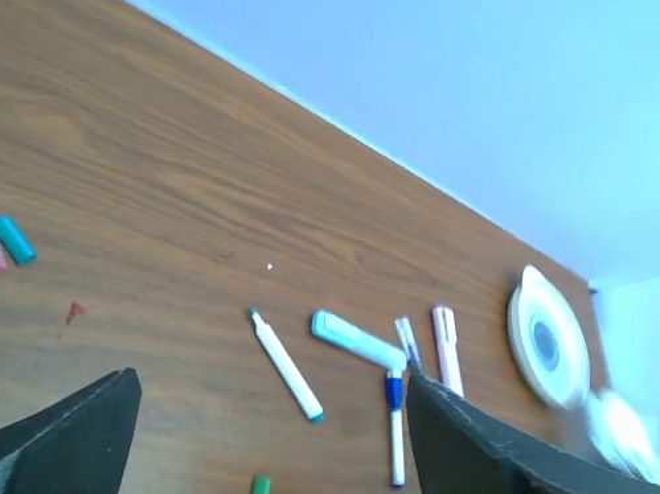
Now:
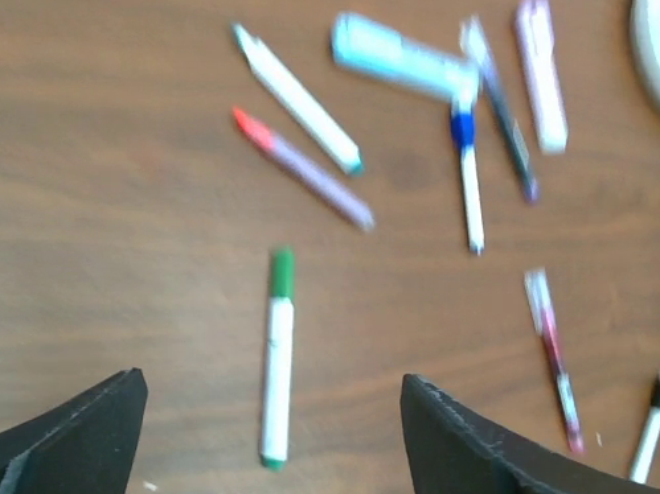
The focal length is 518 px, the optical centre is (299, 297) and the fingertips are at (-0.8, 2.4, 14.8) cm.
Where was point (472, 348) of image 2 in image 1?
out of view
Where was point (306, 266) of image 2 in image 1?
[276, 490]
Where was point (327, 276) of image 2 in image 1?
out of view
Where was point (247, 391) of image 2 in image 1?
out of view
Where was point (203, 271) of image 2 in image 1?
[204, 491]
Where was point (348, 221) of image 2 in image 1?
[308, 456]
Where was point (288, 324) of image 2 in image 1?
out of view
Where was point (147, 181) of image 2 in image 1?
[176, 413]
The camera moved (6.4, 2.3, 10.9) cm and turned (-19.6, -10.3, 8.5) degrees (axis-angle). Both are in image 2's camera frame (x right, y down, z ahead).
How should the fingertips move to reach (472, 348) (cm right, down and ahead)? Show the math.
Match in image 1: out of view, so can't triangulate
Depth by eye ~ 36.1 cm
Right of the camera ~ 12.2 cm
Down from the camera ~ 3.5 cm
Offset = (right, down, depth) - fingertips = (12.2, 3.5, 36.1) - (-0.8, 2.4, 14.8) = (13.0, 1.1, 21.3) cm
If I closed now, would that point be between the fingertips? no
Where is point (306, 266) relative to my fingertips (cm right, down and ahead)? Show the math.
Match in image 1: (276, 490)
Lens distortion: small
Corrected for the turn = (276, 490) rotated by (19.6, 10.3, -8.5) degrees = (383, 300)
Disparity in x = 383 - 306 = 77 px
Pixels from centre = 383 - 299 = 84 px
Depth = (focal length * move right - pixels from centre * move ahead) / disparity = (518 * 6.4 - 84 * 10.9) / 77 = (3315.2 - 915.6) / 77 = 2399.6 / 77 = 31.2 cm
Right of the camera = (x - centre x) * depth / focal length = (306 - 299) * 31.2 / 518 = 0.4 cm
Down from the camera = (y - centre y) * depth / focal length = (266 - 297) * 31.2 / 518 = -1.9 cm
Offset = (right, down, depth) - fingertips = (0.4, -1.9, 31.2) - (-0.8, 2.4, 14.8) = (1.2, -4.3, 16.4) cm
If I closed now, would that point be between the fingertips? no
